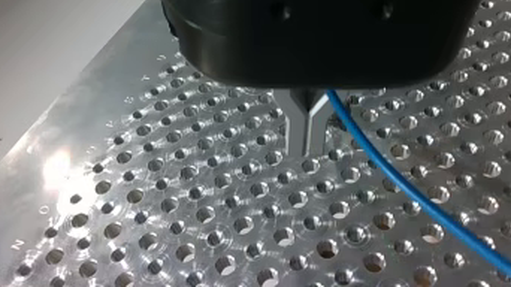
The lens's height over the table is 0.185 m.
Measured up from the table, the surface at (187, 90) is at 0.000 m.
